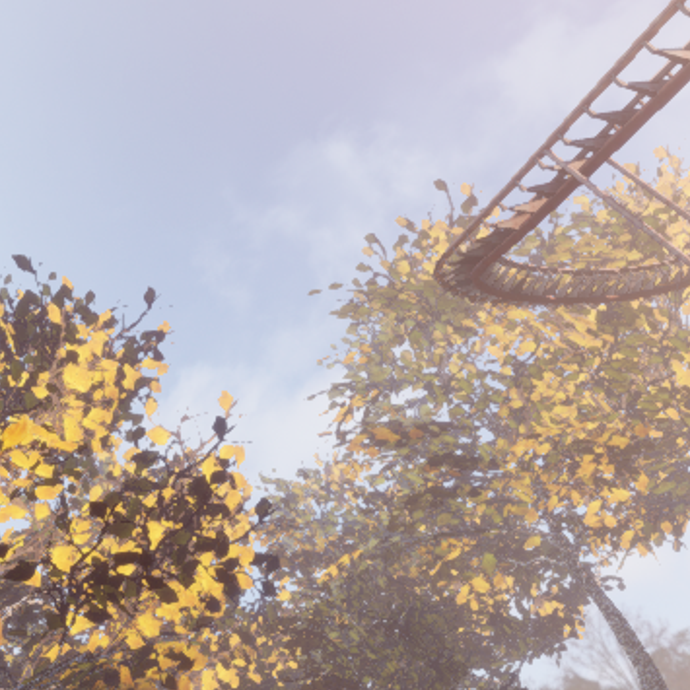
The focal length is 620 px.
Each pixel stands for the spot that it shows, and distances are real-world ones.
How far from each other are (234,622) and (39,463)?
31.3 metres

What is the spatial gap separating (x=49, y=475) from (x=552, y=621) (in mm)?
46198

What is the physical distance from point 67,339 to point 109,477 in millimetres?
20386

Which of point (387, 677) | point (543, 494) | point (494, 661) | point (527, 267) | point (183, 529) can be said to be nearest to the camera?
point (183, 529)

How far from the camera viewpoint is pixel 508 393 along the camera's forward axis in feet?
125

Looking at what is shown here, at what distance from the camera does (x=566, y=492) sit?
134 feet

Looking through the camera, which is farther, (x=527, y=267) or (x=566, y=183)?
(x=527, y=267)

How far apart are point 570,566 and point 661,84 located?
34.9m

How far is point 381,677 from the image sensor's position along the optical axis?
37654 mm

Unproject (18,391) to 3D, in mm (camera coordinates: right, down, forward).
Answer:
(-14233, 2071, 25104)

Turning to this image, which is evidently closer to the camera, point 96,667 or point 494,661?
point 96,667

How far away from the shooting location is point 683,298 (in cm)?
4452

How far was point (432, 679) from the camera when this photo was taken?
36416 mm

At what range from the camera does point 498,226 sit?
67.6ft

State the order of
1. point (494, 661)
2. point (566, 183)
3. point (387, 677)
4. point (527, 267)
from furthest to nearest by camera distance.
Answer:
point (494, 661) → point (387, 677) → point (527, 267) → point (566, 183)

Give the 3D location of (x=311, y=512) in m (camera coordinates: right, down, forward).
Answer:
(-4.02, 18.30, 68.71)

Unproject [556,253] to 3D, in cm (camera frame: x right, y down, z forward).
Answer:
(1273, -569, 4160)

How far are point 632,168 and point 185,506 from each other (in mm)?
35689

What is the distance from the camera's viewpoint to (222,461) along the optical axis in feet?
81.2

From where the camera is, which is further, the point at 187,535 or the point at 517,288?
the point at 517,288

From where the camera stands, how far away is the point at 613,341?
39045 millimetres

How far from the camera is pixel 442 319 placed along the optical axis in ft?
156

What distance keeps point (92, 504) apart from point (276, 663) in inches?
1495
